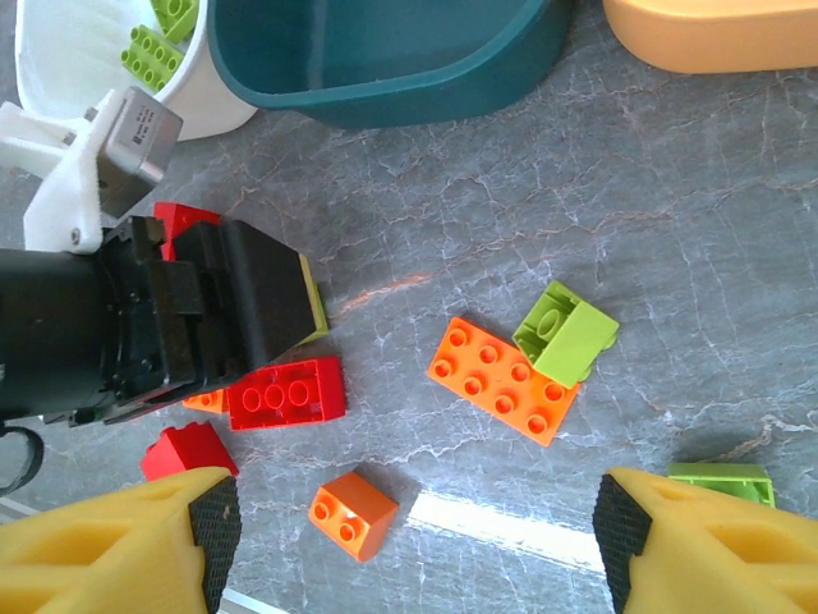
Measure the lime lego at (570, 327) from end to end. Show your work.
Real size ≈ 3.1 cm
Edge pixels: (539, 371), (588, 303)
Size in the image = √((588 - 539)² + (371 - 303)²) = 84 px
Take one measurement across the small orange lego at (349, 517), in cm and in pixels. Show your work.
Real size ≈ 3.2 cm
Edge pixels: (333, 538), (375, 487)
Size in the image = √((375 - 333)² + (538 - 487)²) = 66 px
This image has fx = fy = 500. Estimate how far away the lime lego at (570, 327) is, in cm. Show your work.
Distance = focal length × real size / size in the image = 500 × 3.1 / 84 = 18.5 cm
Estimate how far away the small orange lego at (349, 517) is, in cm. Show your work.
Distance = focal length × real size / size in the image = 500 × 3.2 / 66 = 24.2 cm
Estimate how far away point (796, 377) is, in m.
0.183
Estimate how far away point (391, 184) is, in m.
0.260
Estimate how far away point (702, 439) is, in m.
0.195
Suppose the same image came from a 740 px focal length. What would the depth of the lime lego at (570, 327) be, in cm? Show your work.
Distance = focal length × real size / size in the image = 740 × 3.1 / 84 = 27.3 cm
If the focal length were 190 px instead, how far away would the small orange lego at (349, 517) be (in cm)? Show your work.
Distance = focal length × real size / size in the image = 190 × 3.2 / 66 = 9.2 cm
